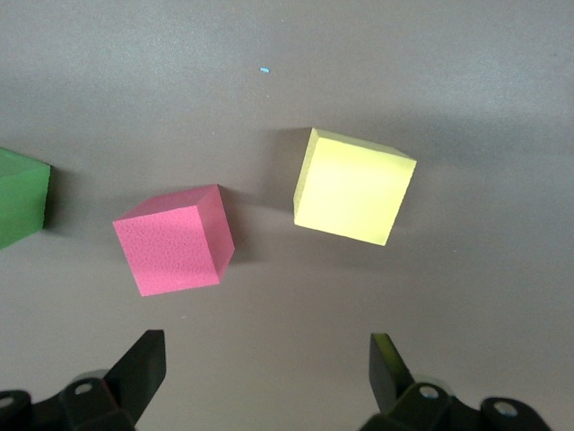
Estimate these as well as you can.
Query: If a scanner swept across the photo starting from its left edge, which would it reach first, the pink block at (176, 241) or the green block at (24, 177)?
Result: The green block
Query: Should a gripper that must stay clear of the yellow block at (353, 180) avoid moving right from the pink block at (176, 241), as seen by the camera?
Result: Yes
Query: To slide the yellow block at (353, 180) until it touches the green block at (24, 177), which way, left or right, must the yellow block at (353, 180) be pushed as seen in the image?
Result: Left
